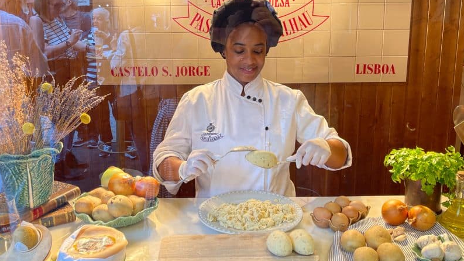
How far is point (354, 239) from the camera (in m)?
0.93
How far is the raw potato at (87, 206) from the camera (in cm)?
105.2
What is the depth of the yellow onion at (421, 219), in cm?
103.2
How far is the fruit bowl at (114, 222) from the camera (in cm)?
104.8
